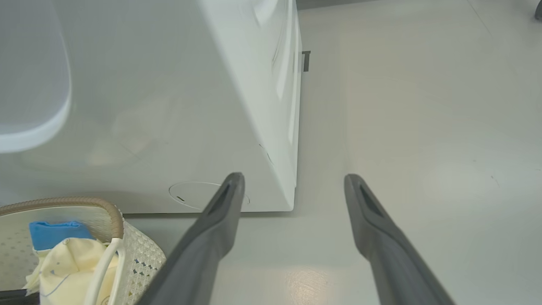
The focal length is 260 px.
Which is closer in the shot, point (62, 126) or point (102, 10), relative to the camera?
point (102, 10)

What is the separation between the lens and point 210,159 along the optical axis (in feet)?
0.84

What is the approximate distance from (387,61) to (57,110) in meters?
0.58

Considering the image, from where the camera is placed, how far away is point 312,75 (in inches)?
22.84

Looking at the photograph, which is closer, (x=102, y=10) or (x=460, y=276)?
(x=102, y=10)

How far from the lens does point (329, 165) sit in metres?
0.43

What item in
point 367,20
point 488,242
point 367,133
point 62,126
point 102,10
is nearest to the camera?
point 102,10

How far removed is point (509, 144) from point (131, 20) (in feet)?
1.71

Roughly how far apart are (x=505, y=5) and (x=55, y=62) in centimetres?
88.4

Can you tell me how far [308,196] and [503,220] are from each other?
27.0 centimetres

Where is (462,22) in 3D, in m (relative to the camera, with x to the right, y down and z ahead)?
(0.455, -0.312, 0.583)

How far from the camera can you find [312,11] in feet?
2.45

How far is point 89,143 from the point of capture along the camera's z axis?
0.25m

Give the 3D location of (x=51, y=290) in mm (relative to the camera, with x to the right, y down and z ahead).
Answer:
(-220, 138, 253)

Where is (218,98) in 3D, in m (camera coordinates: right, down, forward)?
(-0.038, -0.039, 0.187)

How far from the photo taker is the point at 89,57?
0.16m

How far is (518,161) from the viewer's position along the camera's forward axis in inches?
14.41

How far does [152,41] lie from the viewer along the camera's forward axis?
0.498ft

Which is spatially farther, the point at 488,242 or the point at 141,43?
the point at 488,242

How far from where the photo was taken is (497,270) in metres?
0.30

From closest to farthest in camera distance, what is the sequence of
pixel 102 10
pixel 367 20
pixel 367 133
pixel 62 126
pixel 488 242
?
pixel 102 10 < pixel 62 126 < pixel 488 242 < pixel 367 133 < pixel 367 20

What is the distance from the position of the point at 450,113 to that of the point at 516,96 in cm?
12.5

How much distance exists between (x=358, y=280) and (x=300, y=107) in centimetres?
33.4
